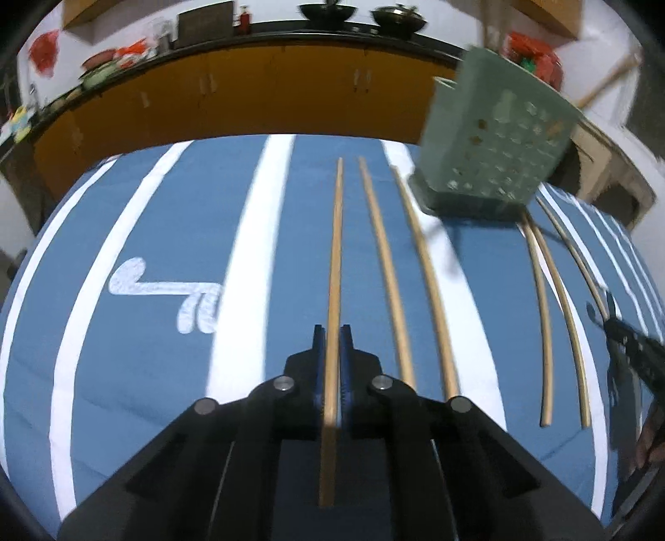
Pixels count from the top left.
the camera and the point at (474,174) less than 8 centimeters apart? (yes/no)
no
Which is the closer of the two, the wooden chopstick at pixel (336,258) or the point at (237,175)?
the wooden chopstick at pixel (336,258)
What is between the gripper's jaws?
A thin wooden stick is between the gripper's jaws.
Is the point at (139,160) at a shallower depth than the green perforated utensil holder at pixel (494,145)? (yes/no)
no
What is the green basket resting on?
The green basket is on the blue and white striped surface.
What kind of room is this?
A kitchen
